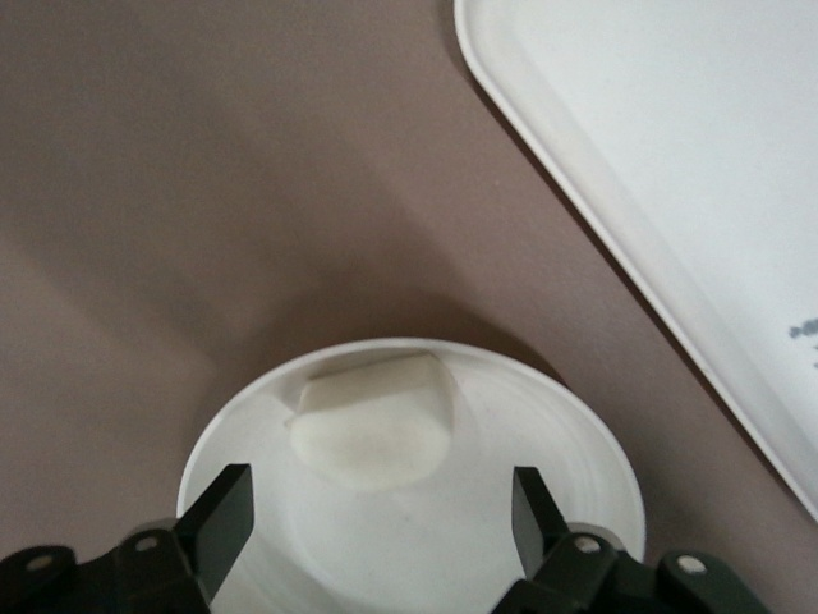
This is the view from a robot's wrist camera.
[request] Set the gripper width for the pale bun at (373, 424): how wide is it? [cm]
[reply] Roughly 6.7 cm.
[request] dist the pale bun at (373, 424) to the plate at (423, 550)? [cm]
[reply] Roughly 8.2 cm.
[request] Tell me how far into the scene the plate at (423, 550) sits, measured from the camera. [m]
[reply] Roughly 0.237 m.
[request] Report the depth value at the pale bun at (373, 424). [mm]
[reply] Roughly 199 mm.
